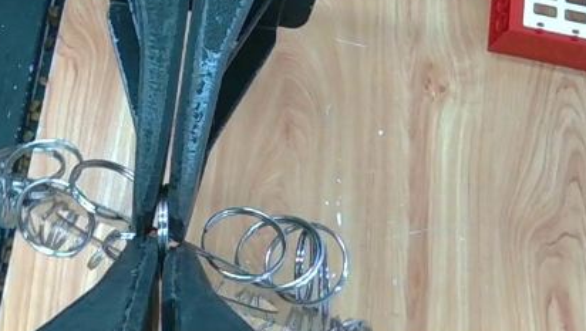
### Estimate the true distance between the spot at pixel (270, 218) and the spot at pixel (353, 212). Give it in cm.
5.8

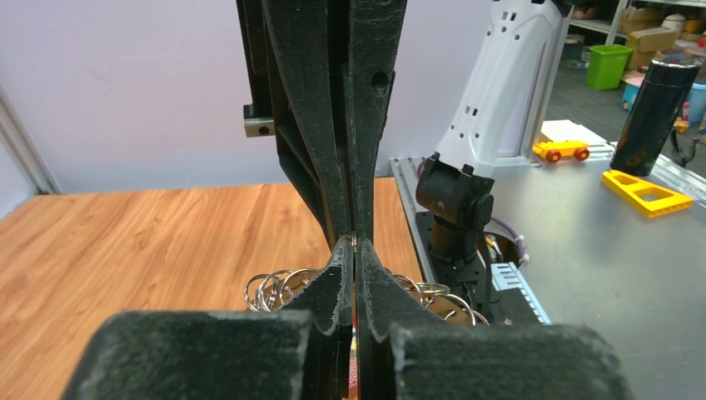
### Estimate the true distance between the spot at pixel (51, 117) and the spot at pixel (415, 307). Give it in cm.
86.9

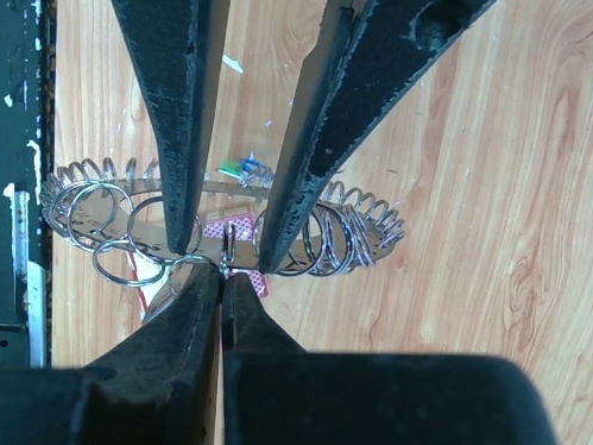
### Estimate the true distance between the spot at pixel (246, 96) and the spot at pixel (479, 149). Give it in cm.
17.4

